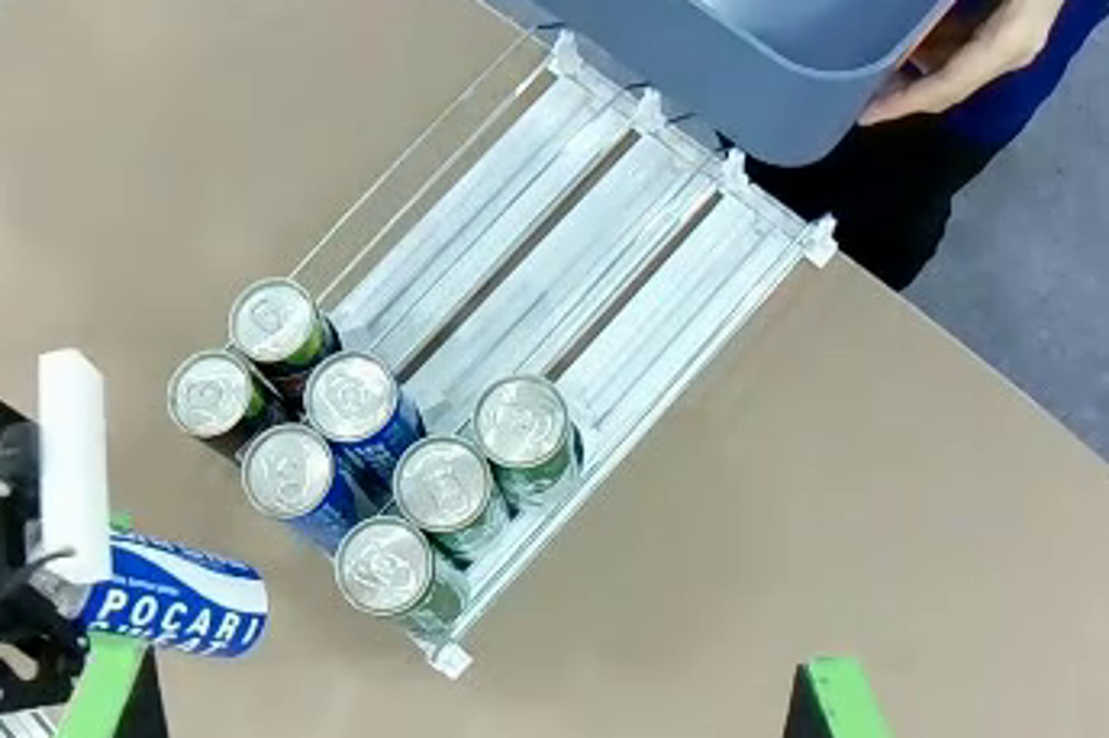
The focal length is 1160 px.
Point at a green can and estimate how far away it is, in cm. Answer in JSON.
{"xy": [527, 427], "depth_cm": 60.6}
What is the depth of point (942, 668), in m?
0.662
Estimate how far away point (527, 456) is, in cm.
60.3
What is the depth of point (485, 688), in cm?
70.4
